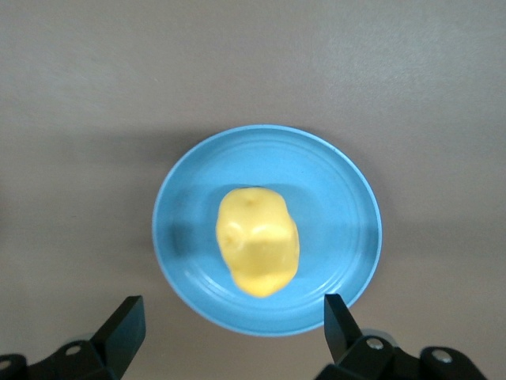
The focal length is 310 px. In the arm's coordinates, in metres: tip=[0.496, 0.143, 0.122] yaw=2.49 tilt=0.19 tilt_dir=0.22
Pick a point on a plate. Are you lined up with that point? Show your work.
Plate: pixel (327, 194)
Where the gripper would land: (251, 245)
Offset right in the picture ≈ 0.061 m
Offset up in the picture ≈ 0.027 m
Picture right, in the arm's axes = (cos(yaw), sin(yaw)) = (cos(2.49), sin(2.49)) = (-0.795, 0.606)
Picture up, in the arm's axes = (-sin(yaw), cos(yaw)) = (-0.606, -0.795)
Move = offset right × picture right + offset up × picture up = 0.061 × (-0.795, 0.606) + 0.027 × (-0.606, -0.795) = (-0.065, 0.016) m
New position = tip + move = (0.496, 0.143) + (-0.065, 0.016) = (0.431, 0.159) m
Distance to move = √((-0.065)² + 0.016²) = 0.067 m
Lined up (within 0.02 m)? 0.067 ≥ 0.02, so no
